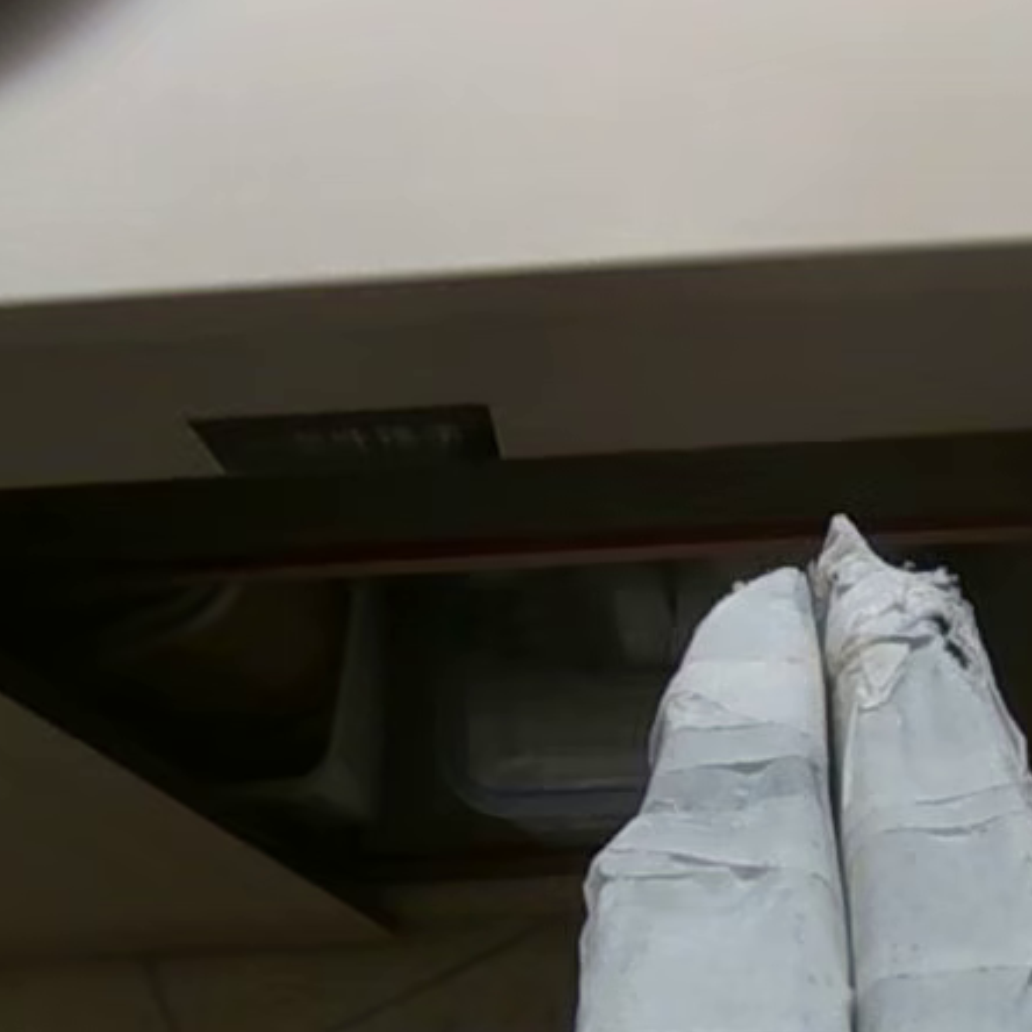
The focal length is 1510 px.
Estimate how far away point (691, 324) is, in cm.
28.1
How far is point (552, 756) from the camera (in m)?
0.887
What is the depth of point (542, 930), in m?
1.144
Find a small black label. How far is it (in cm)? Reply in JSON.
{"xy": [335, 442], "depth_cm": 34.7}
